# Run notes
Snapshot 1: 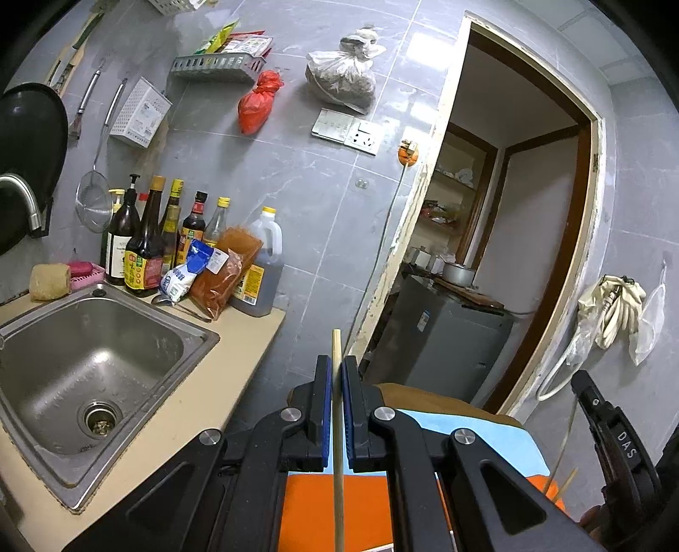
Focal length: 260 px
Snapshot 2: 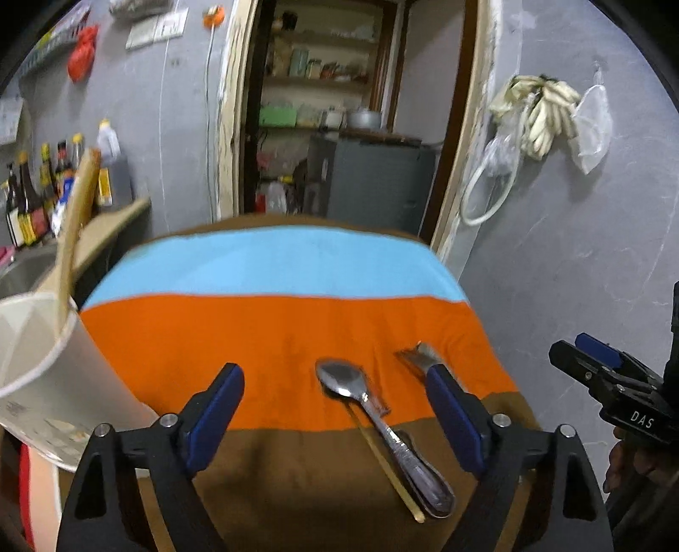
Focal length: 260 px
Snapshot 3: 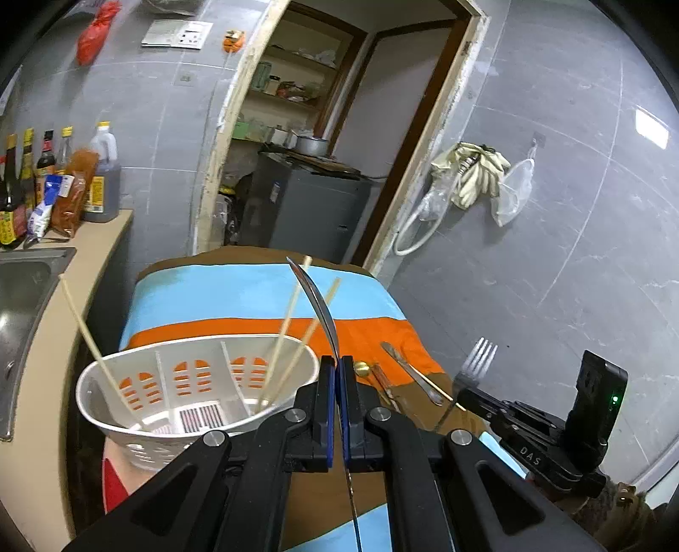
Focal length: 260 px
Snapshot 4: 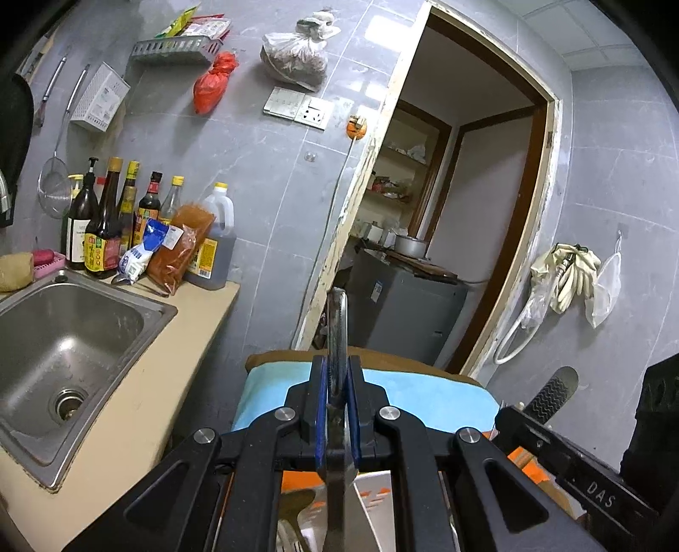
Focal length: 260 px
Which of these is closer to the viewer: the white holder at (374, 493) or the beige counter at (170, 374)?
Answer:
white holder
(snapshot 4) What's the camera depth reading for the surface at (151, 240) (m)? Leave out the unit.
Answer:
0.490
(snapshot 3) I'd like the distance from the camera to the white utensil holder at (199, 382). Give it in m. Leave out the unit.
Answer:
0.210
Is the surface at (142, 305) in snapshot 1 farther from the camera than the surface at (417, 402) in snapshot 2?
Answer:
yes
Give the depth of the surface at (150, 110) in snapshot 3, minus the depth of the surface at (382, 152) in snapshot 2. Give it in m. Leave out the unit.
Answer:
-0.564
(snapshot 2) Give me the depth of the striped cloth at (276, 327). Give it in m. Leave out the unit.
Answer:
0.250
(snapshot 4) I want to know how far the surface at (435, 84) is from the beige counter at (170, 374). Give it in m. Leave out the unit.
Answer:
2.206
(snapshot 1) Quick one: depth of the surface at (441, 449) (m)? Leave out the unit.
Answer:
0.062
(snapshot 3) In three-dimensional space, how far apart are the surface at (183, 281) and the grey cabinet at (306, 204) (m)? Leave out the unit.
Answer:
0.903
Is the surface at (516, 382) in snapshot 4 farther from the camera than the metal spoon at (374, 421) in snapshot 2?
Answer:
yes
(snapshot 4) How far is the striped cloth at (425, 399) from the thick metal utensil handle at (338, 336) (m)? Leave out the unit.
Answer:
0.389
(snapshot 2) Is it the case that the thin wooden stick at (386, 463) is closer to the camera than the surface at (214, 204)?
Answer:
yes
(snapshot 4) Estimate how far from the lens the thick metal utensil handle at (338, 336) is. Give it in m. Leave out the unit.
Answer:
0.113
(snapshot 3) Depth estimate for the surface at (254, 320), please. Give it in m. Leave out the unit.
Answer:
0.386
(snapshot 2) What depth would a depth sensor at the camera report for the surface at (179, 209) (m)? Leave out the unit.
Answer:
0.602
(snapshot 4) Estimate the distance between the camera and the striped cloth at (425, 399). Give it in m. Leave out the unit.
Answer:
0.425
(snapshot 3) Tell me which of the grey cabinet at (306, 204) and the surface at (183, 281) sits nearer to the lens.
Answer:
surface at (183, 281)
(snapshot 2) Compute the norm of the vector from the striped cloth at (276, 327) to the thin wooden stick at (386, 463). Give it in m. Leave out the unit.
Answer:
0.160
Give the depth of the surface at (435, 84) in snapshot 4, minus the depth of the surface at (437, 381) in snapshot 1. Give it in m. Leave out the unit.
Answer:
0.178
